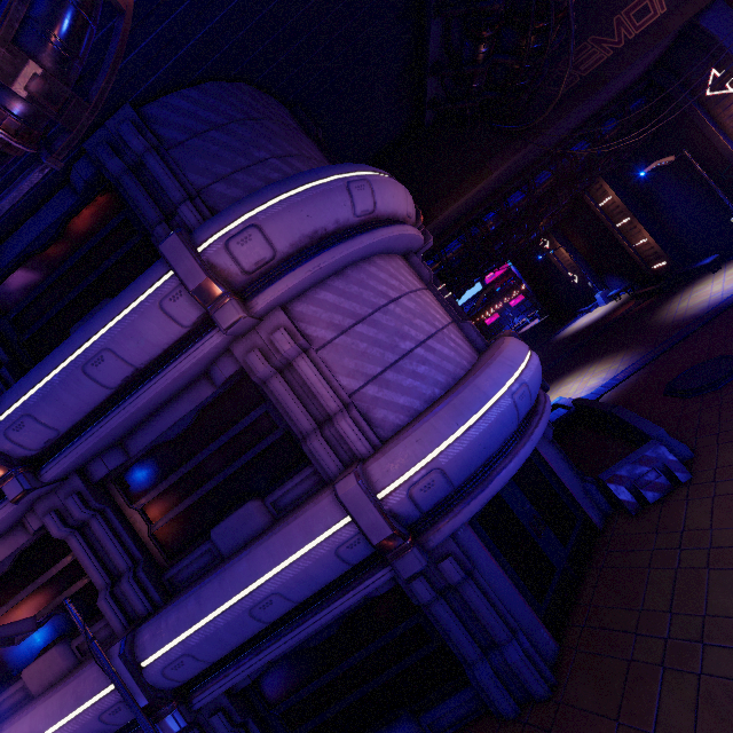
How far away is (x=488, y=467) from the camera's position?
6.08 metres

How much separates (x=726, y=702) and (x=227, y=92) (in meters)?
12.3

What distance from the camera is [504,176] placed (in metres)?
15.1

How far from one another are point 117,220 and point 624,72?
17317 millimetres

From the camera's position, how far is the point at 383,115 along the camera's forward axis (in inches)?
483

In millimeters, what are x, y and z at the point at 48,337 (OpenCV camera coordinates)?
(-6487, -596, 7480)

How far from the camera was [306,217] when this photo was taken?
602cm

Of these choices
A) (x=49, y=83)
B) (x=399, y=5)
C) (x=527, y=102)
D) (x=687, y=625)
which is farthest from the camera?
(x=527, y=102)

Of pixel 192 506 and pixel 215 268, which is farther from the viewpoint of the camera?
pixel 192 506

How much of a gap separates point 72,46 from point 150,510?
718 cm

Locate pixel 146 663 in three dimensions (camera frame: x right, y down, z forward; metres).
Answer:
(-3.57, 4.82, 5.94)

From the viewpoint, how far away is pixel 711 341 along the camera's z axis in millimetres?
12359

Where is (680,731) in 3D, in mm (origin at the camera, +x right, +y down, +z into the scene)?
(3813, 4424, 4445)

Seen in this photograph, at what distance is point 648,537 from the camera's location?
718cm

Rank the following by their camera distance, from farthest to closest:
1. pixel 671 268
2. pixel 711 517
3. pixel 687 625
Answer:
pixel 671 268 > pixel 711 517 > pixel 687 625

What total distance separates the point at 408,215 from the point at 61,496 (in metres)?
9.04

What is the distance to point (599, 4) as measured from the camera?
43.5 feet

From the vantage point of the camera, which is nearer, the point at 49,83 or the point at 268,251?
the point at 49,83

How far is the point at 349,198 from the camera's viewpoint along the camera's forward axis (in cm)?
645

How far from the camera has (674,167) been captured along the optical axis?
1827 centimetres

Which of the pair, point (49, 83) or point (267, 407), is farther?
point (267, 407)

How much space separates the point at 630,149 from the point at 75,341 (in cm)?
2377

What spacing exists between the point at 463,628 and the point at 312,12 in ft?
40.3
